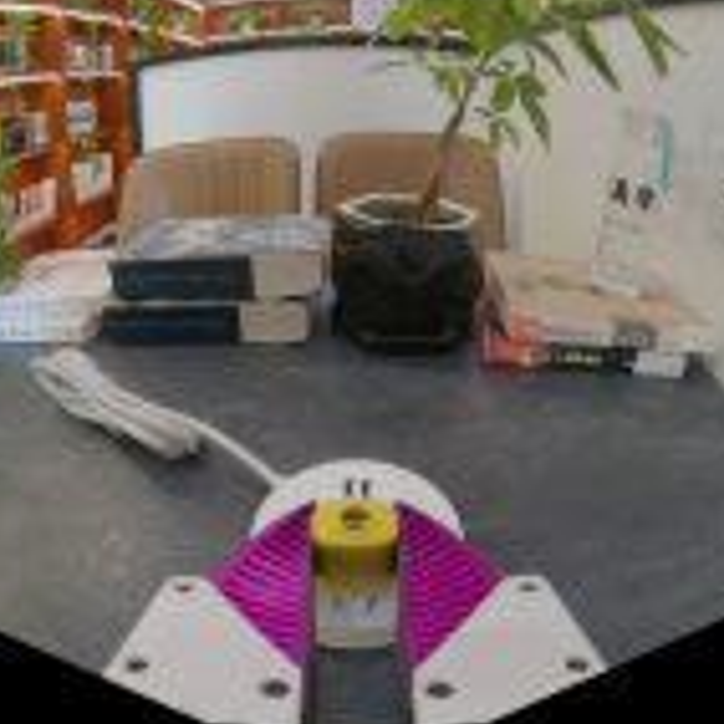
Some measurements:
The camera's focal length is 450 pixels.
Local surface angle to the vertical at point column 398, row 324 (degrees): 7
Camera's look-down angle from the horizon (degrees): 33
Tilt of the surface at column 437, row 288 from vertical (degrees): 2
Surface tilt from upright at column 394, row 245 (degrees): 12
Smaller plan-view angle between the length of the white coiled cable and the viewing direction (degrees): 68
